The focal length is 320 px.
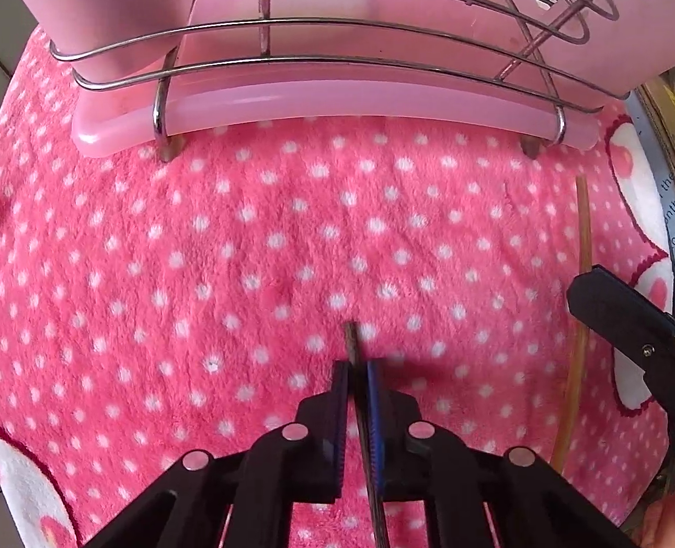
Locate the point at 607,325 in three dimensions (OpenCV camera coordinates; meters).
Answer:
(0.095, 0.017, 0.083)

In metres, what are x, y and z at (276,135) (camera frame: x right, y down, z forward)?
(-0.028, -0.062, 0.132)

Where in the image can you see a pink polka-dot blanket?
(257, 248)

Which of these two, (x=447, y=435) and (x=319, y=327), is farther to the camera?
(x=319, y=327)

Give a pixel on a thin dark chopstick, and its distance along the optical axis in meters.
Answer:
(351,340), 0.123 meters

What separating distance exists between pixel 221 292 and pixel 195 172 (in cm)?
5.3

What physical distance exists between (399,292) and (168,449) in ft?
0.394

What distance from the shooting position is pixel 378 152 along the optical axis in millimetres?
137

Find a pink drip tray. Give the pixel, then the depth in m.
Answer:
[309,107], 0.107 m

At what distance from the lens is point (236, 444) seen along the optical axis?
0.371ft

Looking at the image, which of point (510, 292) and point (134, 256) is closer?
point (134, 256)

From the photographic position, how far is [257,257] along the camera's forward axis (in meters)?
0.124

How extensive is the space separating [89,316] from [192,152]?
3.33 inches

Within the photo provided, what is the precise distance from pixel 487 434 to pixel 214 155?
0.590 ft

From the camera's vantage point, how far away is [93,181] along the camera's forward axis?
0.381 feet

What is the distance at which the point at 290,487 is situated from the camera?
2.50 inches

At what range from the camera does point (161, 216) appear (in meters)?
0.120

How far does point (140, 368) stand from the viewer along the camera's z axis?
0.110m

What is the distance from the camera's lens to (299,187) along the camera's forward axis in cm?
13.1

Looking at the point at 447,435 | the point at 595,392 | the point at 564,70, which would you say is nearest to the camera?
the point at 447,435
